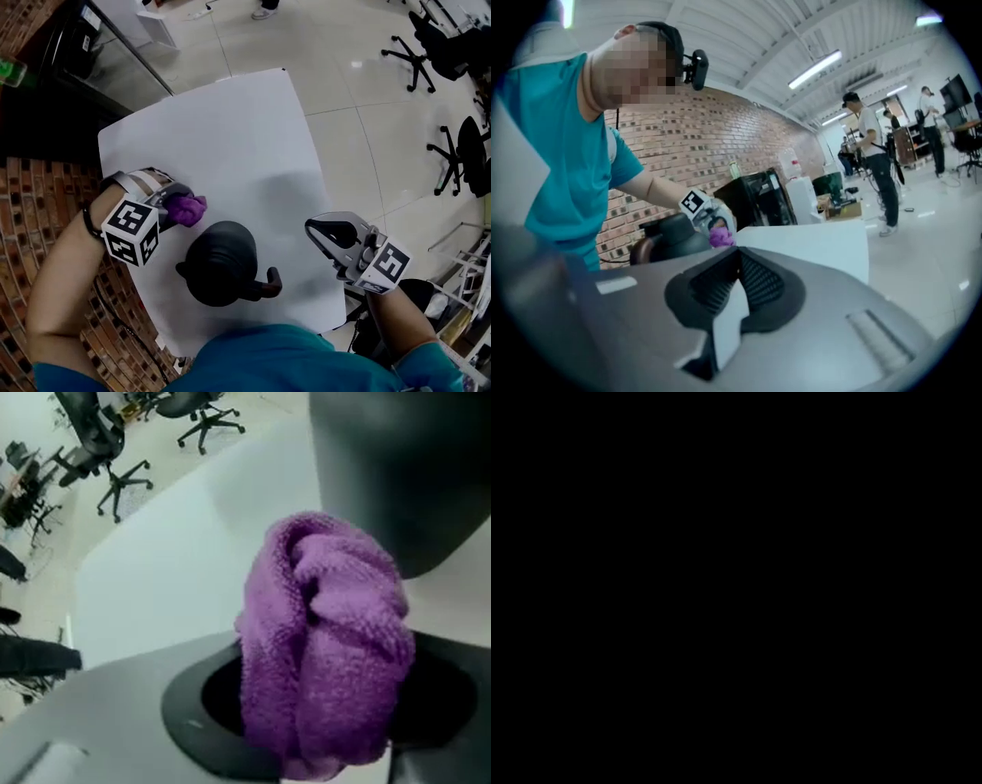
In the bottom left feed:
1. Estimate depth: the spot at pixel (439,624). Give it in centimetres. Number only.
14.2
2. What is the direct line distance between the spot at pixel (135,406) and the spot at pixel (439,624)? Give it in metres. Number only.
4.350
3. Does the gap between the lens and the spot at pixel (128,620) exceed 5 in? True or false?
true
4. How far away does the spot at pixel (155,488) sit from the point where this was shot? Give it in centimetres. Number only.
170.8
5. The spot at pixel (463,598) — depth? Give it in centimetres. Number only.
13.5
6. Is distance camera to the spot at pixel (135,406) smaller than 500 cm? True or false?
true
